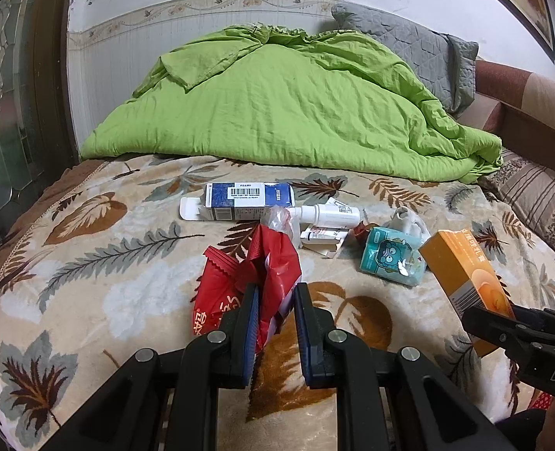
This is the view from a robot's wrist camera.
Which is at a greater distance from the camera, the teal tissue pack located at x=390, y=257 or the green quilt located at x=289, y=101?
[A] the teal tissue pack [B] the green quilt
B
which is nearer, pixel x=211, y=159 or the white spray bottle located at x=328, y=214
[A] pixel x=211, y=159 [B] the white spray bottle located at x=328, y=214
B
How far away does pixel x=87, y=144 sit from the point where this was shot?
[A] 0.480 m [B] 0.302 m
A
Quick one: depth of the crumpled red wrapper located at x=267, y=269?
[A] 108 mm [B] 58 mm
A
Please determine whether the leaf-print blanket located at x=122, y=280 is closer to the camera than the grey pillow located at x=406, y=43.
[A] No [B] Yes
B
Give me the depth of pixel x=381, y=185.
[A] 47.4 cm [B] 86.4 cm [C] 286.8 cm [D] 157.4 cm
A
